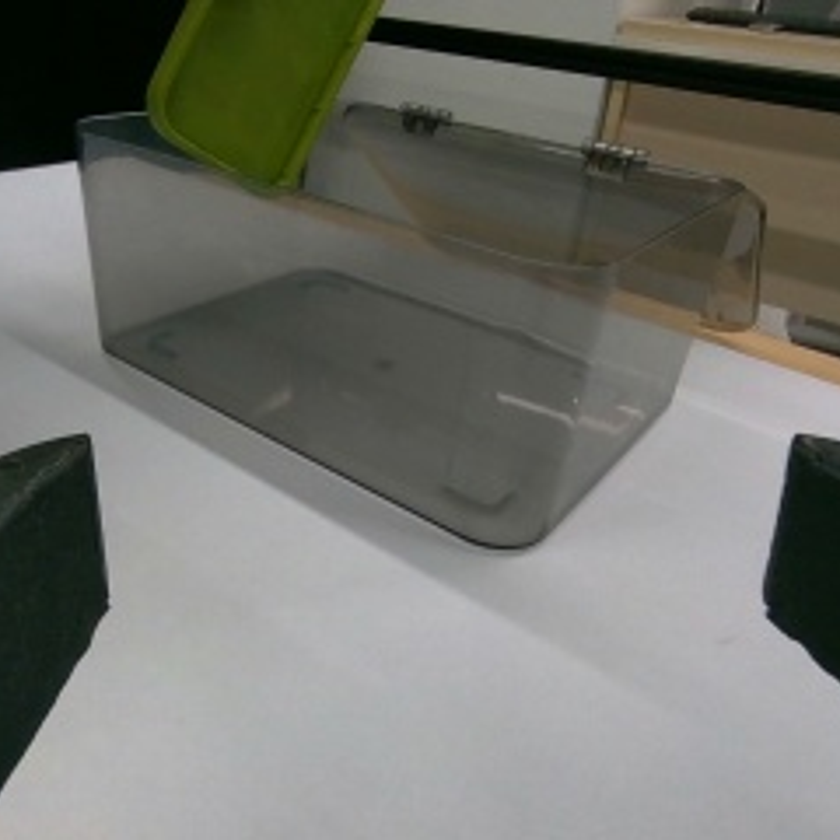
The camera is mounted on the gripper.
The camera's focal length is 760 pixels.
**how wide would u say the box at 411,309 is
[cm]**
It measures about 24.4 centimeters.

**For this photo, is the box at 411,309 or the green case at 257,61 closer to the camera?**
The box sits closer.

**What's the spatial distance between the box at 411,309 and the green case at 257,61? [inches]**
Looks like 6.1 inches.

